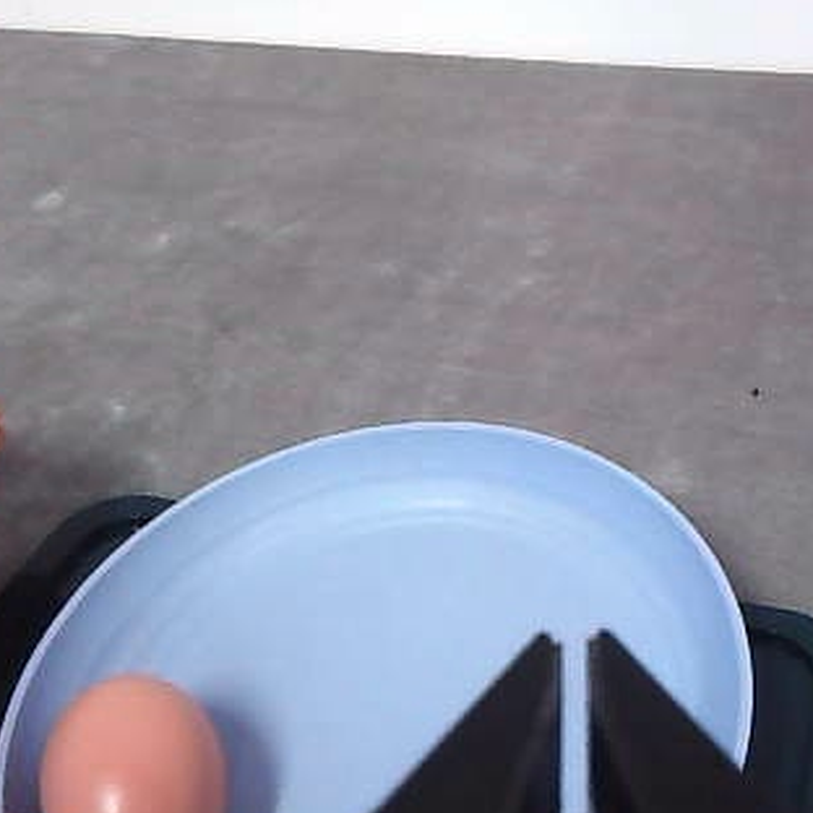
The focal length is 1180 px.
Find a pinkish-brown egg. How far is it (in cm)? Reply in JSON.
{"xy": [134, 780], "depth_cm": 28.2}
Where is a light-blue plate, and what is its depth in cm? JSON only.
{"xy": [342, 590], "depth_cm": 36.7}
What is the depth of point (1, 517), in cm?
42.0
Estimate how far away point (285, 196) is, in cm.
58.9
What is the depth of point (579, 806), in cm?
10.9
